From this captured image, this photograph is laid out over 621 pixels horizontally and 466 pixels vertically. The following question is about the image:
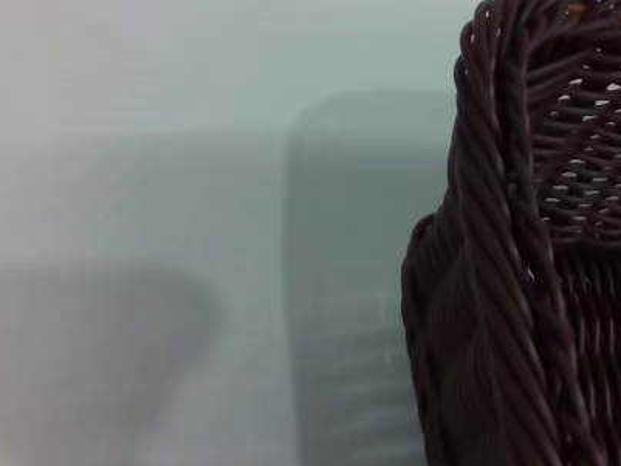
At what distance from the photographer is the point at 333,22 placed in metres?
0.400

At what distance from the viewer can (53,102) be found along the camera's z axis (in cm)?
35.4

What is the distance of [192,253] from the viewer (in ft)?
1.115

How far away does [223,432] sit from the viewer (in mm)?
315

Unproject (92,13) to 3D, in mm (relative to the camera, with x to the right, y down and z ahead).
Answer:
(-86, -87, 375)

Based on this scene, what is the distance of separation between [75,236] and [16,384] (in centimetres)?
5.5

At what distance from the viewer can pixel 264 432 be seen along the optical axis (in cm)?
31.8

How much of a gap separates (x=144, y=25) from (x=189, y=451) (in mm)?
170

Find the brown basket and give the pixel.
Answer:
(606, 305)

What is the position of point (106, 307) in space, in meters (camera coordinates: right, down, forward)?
(-0.069, 0.025, 0.325)

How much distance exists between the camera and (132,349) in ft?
1.051

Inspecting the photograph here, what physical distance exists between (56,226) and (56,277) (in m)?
0.019

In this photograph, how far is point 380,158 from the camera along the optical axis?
0.375 m

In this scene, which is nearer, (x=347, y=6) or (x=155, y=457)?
(x=155, y=457)

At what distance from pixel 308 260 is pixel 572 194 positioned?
101 millimetres

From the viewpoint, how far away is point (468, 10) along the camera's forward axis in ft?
1.381
